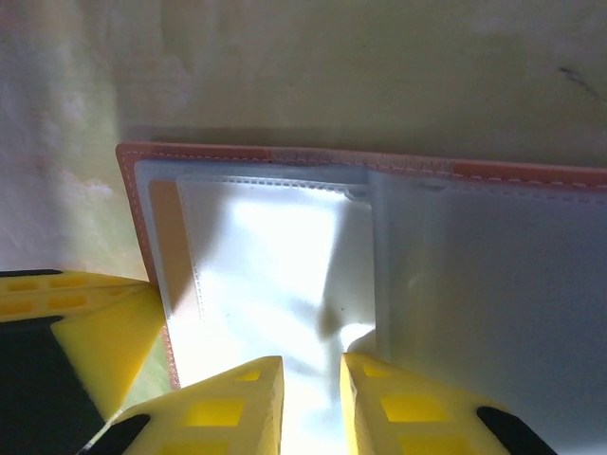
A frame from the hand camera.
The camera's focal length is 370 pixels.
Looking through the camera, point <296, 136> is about 89 mm away.
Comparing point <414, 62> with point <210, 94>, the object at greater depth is point <210, 94>.
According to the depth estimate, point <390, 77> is 73 mm from the camera.
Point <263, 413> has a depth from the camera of 63 mm.
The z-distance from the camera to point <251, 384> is 74 mm.
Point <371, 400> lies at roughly 67 mm from the camera.
